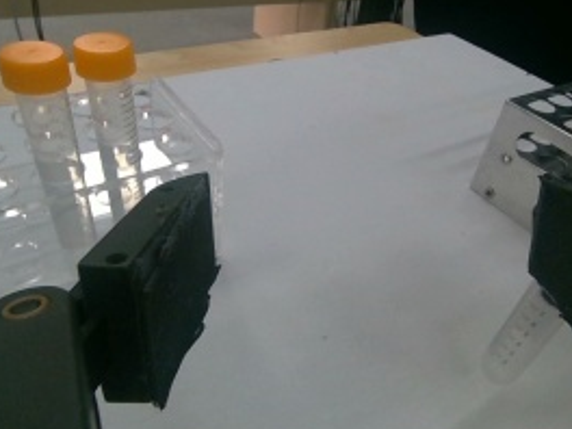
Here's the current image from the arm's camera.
Tell me how far into the scene the spot at 449,14 sits, measured from the camera. Use centimetres. No need to be exact. Approx. 132cm.
What's the as-the-crow-flies distance from the spot at 317,85 to the spot at 447,137? Use centimetres. No need to be exact. Approx. 13cm.
I want to know how far the spot at 37,72 is from the camera. Use centimetres. No need to be exact. Approx. 16cm.
Please estimate how far the spot at 313,14 lies from the spot at 449,14. Use centimetres. No need to be exact. Approx. 60cm.
Compared with the spot at 317,85, is the spot at 150,267 farther from the camera? No.
